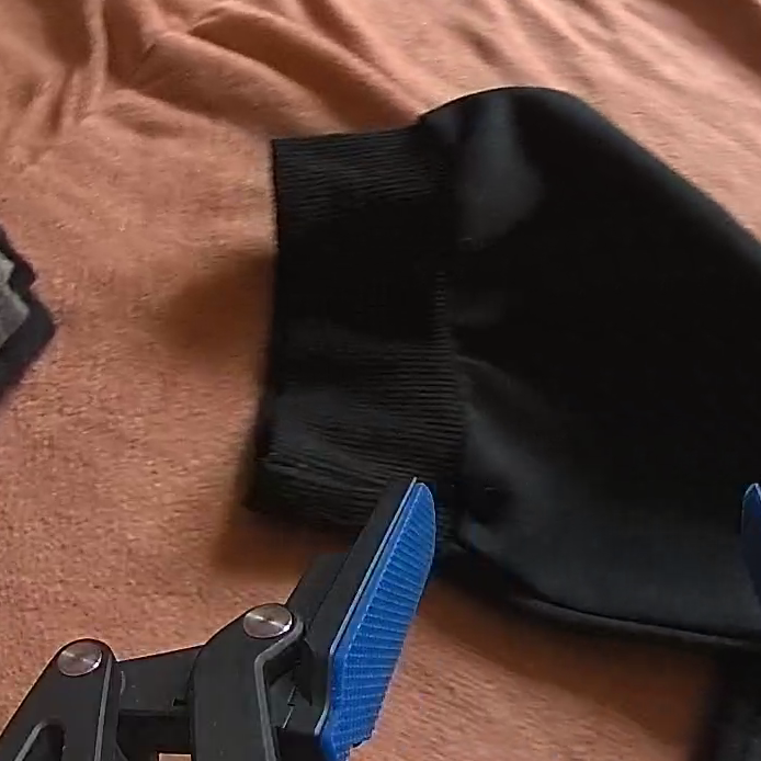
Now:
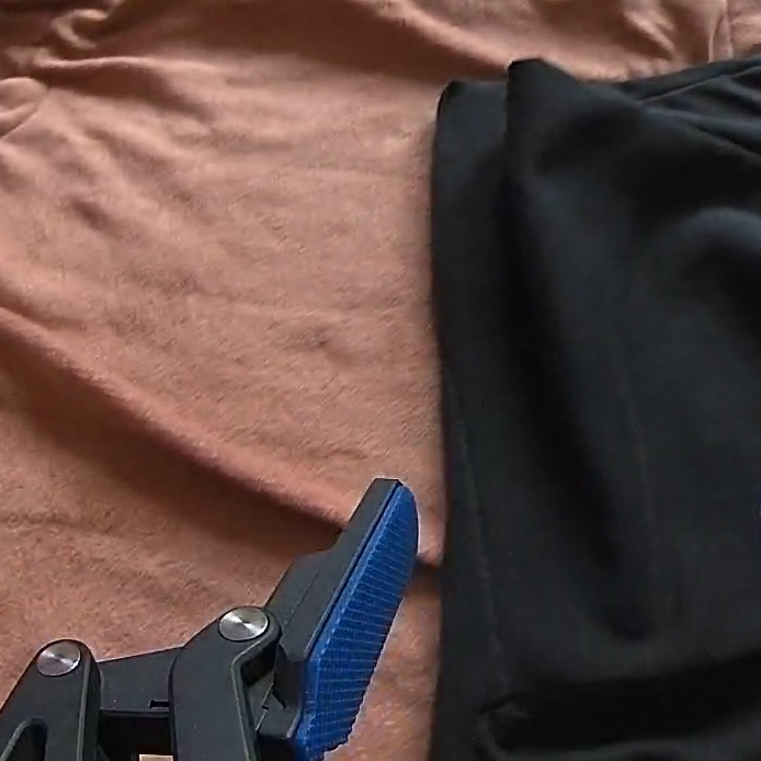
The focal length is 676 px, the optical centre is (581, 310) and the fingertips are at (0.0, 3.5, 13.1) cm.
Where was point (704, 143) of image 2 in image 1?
out of view
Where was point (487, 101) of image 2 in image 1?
out of view
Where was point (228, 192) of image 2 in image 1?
[627, 101]
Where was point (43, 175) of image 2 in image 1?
out of view
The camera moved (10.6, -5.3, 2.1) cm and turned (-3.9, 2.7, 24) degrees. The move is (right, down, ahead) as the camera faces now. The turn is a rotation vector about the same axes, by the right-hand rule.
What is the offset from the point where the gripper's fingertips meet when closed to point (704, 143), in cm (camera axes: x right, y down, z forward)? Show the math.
Match in image 1: out of view, so can't triangulate
Depth ≈ 27.5 cm
Right of the camera ≈ 5.2 cm
Down from the camera ≈ -7.1 cm
Offset = (right, down, depth) − fingertips = (5.2, -7.1, 27.5) − (0.0, 3.5, 13.1) = (5.2, -10.6, 14.4) cm
Between the fingers? no
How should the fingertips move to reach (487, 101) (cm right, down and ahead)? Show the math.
Match in image 1: out of view, so can't triangulate
Depth ≈ 26.7 cm
Right of the camera ≈ -3.9 cm
Down from the camera ≈ -8.6 cm
Offset = (right, down, depth) − fingertips = (-3.9, -8.6, 26.7) − (0.0, 3.5, 13.1) = (-3.9, -12.1, 13.6) cm
Between the fingers? no
